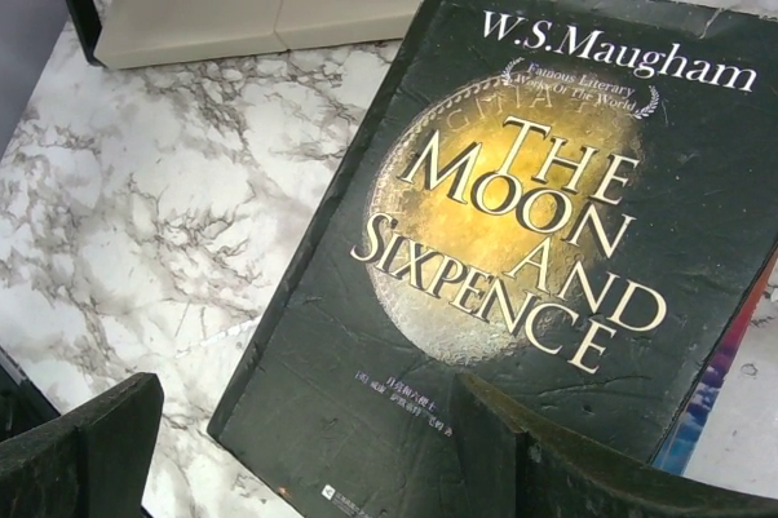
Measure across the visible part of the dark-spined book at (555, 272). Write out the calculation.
Actual span ≈ 14.9 cm
Opposite edges: (347, 154), (707, 359)
Span in pixels = √((707 - 347)² + (359 - 154)²) = 414 px
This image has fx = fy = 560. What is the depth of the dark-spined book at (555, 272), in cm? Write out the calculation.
Depth = focal length · actual span / span in pixels = 560 · 14.9 / 414 = 20.2 cm
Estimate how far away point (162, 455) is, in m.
0.427
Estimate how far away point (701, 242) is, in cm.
16.6
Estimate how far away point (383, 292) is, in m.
0.215
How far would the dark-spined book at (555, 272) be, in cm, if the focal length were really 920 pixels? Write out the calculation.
Depth = focal length · actual span / span in pixels = 920 · 14.9 / 414 = 33.1 cm
